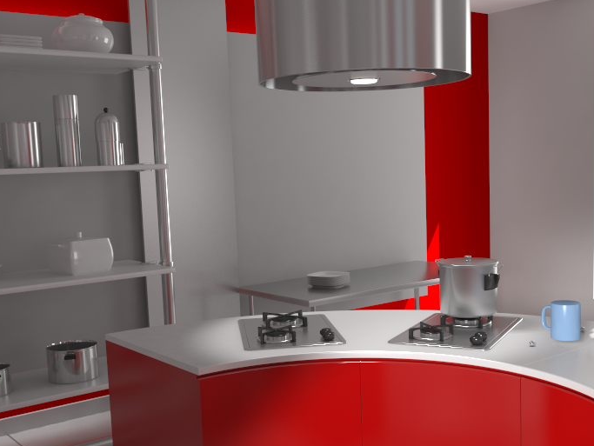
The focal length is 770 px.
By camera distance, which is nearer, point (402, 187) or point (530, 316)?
point (530, 316)

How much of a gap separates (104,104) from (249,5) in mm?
1373

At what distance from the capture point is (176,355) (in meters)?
2.19

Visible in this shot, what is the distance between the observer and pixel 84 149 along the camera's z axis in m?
4.14

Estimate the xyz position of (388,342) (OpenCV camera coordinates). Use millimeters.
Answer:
(266, 349, 2223)

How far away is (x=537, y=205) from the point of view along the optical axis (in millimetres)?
6202

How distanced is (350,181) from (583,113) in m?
1.97

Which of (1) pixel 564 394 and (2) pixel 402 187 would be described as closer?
(1) pixel 564 394

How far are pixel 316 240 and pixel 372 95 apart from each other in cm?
110

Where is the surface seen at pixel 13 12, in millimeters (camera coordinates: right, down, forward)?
(-1394, -1034, 3897)

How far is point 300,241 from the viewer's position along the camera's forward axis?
197 inches

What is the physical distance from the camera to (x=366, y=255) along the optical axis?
5360 mm

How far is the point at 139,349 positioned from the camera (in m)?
2.32

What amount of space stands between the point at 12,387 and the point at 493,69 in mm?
4596

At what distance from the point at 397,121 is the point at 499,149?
140 centimetres

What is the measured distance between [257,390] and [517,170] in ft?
15.5

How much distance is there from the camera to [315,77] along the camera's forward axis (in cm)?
227

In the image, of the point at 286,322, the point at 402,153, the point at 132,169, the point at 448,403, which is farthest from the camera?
the point at 402,153

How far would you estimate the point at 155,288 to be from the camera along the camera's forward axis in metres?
4.33

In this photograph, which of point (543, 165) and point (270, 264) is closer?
point (270, 264)

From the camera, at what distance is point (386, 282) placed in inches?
181

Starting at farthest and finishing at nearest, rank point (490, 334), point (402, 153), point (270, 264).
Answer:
point (402, 153) → point (270, 264) → point (490, 334)

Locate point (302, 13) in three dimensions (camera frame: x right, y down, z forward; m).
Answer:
(0.01, -0.56, 2.10)
